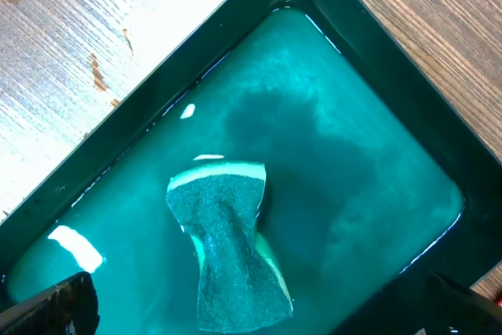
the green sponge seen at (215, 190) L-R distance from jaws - Left 22 mm
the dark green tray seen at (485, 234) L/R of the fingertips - Right
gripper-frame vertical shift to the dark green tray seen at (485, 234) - Down 37 mm
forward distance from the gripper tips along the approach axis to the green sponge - 74 mm
